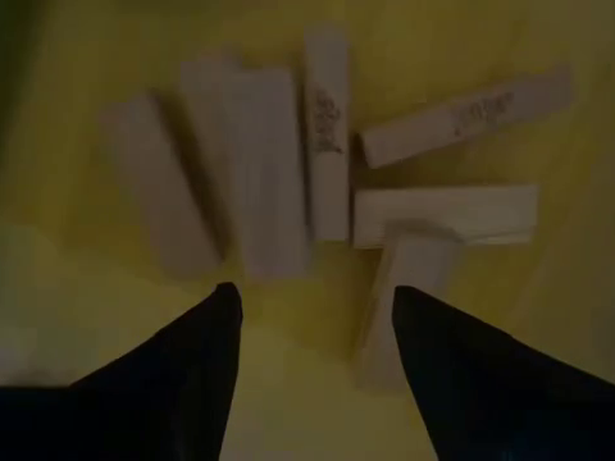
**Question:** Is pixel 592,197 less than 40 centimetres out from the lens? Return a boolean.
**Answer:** True

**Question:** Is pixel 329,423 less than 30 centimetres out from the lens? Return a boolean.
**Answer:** True

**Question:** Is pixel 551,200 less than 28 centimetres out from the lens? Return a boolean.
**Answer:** True

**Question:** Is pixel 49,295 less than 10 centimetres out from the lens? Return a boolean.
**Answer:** False

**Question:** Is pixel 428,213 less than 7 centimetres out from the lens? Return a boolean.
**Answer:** False

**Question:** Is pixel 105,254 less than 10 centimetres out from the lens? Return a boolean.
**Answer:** False

